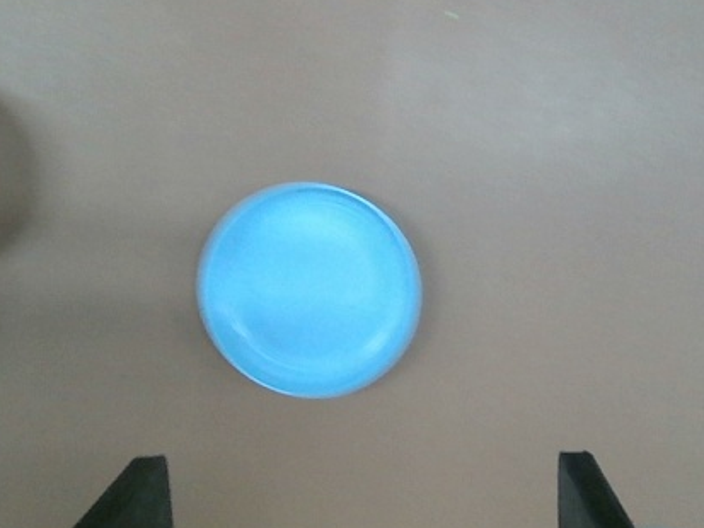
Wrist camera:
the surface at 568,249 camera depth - 60 centimeters
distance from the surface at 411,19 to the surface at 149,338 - 39 centimeters
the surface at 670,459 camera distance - 63 centimeters
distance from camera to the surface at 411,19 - 58 centimeters
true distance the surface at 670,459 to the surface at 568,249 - 23 centimeters
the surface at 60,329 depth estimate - 66 centimeters
